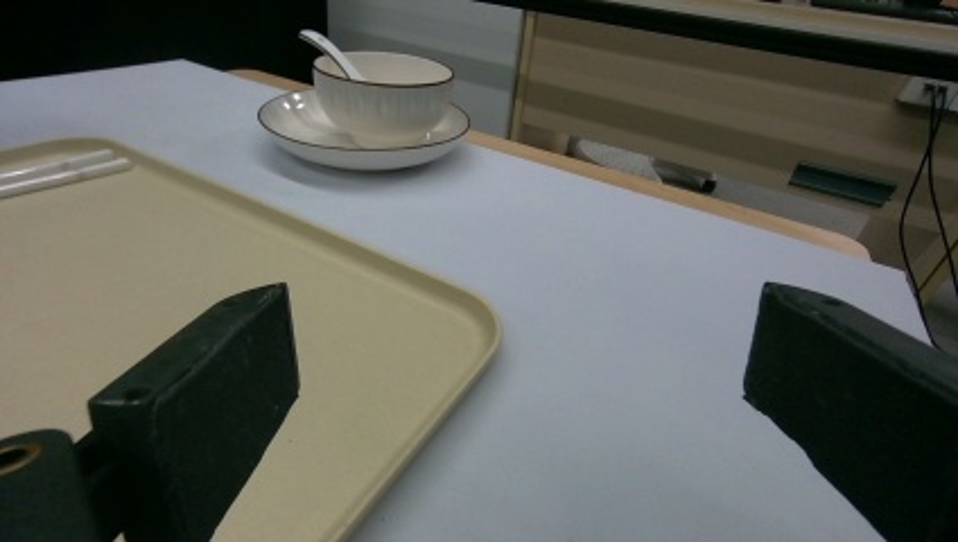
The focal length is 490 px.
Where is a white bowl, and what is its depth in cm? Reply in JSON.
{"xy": [387, 107], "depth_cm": 37.2}
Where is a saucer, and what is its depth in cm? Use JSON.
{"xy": [294, 118], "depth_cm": 44.6}
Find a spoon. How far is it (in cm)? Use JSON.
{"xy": [310, 37], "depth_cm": 42.2}
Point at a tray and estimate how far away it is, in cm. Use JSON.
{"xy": [132, 245], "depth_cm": 27.9}
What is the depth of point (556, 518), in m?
0.174
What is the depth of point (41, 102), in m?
0.459
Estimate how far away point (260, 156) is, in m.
0.407
